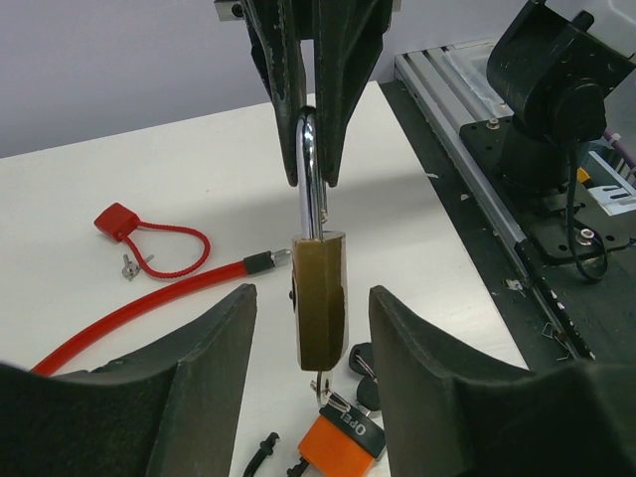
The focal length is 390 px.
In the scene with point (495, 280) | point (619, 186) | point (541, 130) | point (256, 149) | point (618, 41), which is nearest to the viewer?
point (618, 41)

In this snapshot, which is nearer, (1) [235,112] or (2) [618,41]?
(2) [618,41]

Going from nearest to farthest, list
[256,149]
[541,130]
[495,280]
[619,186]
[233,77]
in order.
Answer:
[541,130] < [495,280] < [619,186] < [256,149] < [233,77]

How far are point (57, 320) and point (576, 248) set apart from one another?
455 mm

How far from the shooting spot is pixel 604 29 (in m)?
0.244

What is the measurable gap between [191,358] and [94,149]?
55.8 cm

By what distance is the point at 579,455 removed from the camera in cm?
3.6

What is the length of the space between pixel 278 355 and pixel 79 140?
520 mm

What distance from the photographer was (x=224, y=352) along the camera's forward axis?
3.88 inches

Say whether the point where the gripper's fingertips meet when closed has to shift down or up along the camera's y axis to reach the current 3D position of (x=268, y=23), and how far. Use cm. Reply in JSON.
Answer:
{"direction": "up", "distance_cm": 8.6}

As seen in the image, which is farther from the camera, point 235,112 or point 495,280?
point 235,112

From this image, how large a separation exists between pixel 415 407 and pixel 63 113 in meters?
0.672

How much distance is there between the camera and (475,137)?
419mm

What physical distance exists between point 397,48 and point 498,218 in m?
0.353

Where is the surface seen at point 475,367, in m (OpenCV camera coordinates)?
(0.029, 0.023, 0.073)

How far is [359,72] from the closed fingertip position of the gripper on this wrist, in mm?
91

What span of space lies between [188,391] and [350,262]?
0.279 m

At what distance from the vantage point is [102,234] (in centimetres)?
41.6

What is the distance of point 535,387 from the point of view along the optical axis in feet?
0.136

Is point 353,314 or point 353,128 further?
point 353,128

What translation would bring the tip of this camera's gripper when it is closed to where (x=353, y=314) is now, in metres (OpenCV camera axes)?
(0.030, 0.038, 0.162)

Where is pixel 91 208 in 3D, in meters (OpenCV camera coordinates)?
(-0.266, -0.042, 0.447)

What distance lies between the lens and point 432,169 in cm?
43.4

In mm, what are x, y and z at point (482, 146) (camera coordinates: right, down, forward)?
(172, -104, 408)

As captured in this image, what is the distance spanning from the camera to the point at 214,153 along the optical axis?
48.4 centimetres

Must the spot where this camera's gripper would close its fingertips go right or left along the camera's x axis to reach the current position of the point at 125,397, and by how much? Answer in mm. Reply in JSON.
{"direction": "left", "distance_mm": 21}

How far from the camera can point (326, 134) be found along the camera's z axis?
122 millimetres
